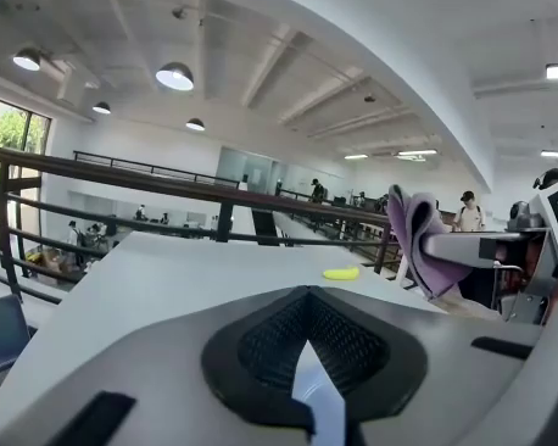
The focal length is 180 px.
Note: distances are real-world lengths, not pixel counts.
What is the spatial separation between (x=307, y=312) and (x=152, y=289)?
0.46 meters

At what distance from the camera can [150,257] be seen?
1.783 feet

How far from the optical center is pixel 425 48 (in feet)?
3.77

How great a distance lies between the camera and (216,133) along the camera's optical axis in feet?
17.44

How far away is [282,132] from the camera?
586.8 cm

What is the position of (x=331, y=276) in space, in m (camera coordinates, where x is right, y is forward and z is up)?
(0.191, 0.659, -0.200)

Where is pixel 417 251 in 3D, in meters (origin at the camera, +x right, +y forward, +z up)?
(0.146, 0.165, -0.035)

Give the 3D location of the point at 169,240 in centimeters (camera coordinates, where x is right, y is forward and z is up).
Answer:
(-43.9, 70.9, -7.9)

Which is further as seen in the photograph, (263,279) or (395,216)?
(263,279)

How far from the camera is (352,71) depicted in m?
2.67

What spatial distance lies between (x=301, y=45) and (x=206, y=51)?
221.4 cm

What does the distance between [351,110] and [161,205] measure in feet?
19.45

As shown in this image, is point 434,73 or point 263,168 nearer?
point 434,73

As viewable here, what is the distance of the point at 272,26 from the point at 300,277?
3.77m

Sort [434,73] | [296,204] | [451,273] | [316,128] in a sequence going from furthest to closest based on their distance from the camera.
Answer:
1. [316,128]
2. [434,73]
3. [296,204]
4. [451,273]

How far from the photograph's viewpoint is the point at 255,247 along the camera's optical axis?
86.1 cm

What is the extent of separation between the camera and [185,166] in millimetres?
5399

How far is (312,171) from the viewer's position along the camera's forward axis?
18.894ft

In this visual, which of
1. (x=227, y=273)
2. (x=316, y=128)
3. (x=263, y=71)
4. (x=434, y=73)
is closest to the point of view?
(x=227, y=273)

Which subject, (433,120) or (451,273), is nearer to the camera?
(451,273)

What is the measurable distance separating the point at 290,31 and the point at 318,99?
2.02 metres

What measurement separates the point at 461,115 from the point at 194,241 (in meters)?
3.54

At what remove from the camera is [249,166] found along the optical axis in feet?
19.11
